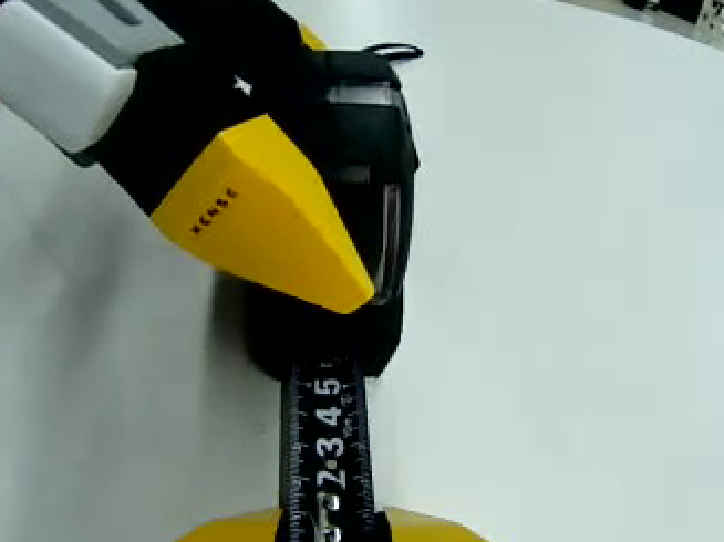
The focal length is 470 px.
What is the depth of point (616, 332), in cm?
16.4
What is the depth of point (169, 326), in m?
0.17
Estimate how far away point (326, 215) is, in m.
0.10
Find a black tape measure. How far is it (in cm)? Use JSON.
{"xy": [326, 487], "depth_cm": 11.4}
